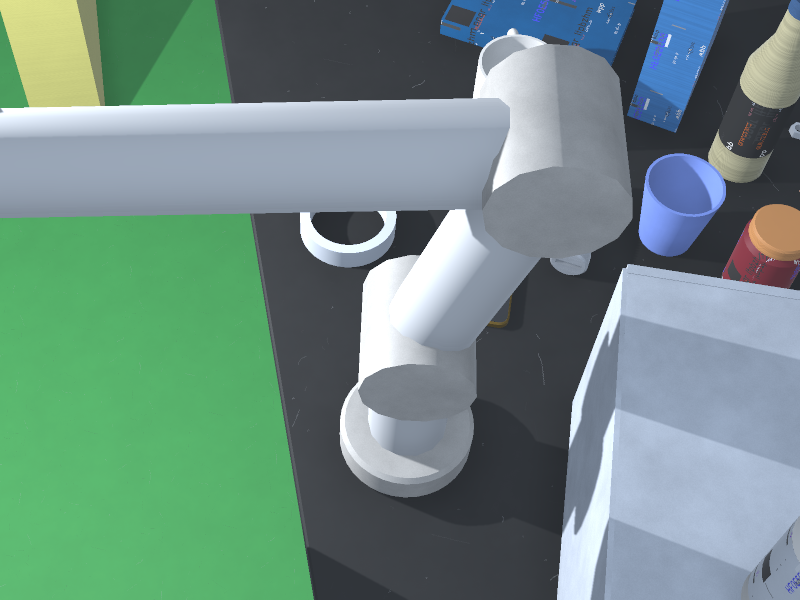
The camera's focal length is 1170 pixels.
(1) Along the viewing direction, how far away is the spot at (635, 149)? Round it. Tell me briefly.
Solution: The camera is 1.3 meters from the spot at (635, 149).
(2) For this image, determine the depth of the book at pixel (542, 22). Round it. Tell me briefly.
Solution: Somewhere near 1.3 meters.
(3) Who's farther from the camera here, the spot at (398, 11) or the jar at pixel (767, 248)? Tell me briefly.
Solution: It would be the spot at (398, 11).
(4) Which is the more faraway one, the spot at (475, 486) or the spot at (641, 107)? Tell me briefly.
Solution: The spot at (641, 107), I'd say.
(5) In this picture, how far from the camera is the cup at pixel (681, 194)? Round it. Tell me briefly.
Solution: The depth is 1.2 meters.
